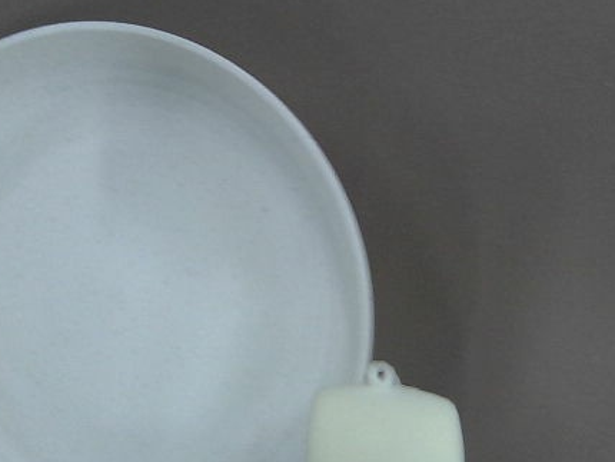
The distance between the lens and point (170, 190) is 10 inches.
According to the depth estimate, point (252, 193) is 10 inches from the camera.
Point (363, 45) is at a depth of 9 inches.
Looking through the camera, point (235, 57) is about 10 inches away.
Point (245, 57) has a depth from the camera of 10 inches.
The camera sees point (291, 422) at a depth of 10 inches.
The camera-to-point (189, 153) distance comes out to 10 inches.
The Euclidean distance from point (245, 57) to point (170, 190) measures 2 inches.
